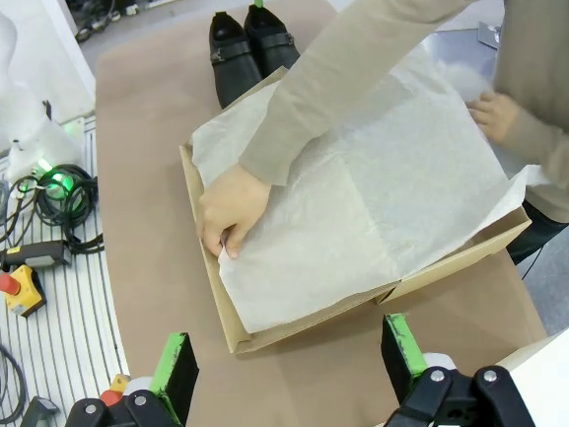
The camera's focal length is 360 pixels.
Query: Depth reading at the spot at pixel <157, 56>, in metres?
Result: about 0.762 meters
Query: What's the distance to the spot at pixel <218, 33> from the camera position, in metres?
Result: about 0.712 meters
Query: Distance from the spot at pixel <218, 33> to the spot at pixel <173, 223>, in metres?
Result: about 0.442 meters
